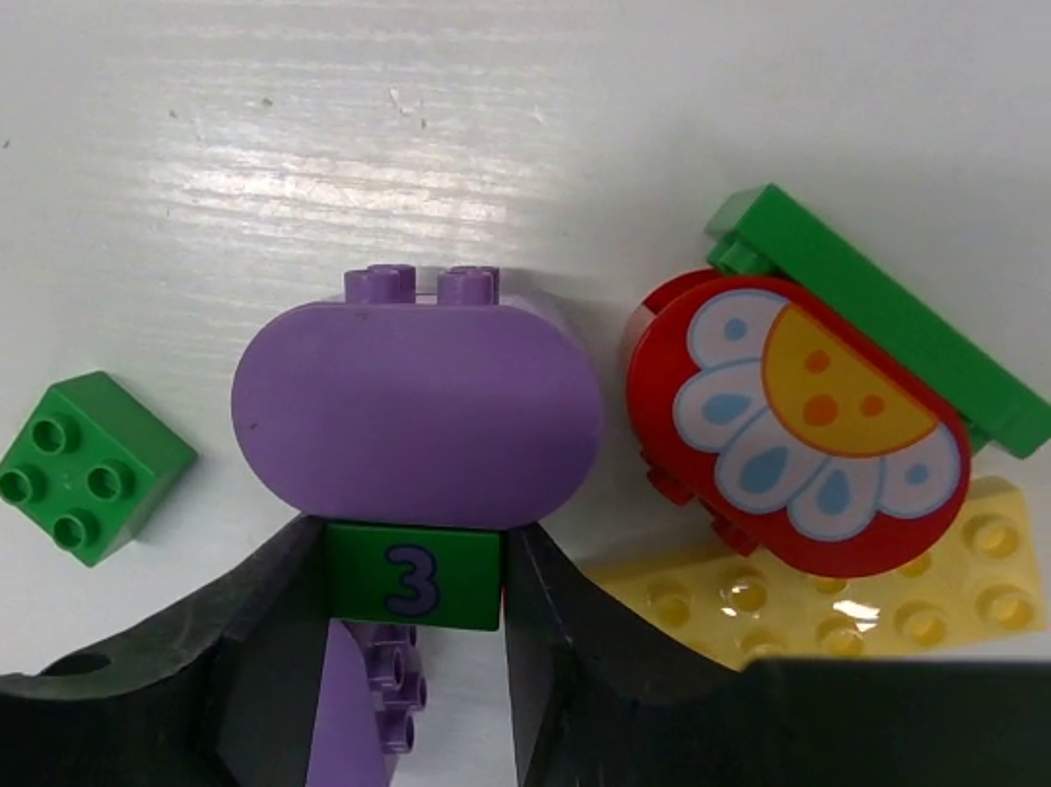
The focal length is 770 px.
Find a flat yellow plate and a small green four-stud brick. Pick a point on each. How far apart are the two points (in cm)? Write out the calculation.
Flat yellow plate: at (896, 603), depth ≈ 15.8 cm
Small green four-stud brick: at (92, 467), depth ≈ 16.6 cm
Gap in the image plane ≈ 17.4 cm
Depth gap = 16.6 - 15.8 = 0.8 cm
Total distance = √(gap in the image plane² + depth gap²) = √(17.4² + 0.8²) = 17.4 cm
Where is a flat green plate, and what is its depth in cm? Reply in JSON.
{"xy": [896, 311], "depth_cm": 12.5}
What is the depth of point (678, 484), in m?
0.144
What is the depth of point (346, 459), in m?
0.130
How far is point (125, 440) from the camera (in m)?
0.170
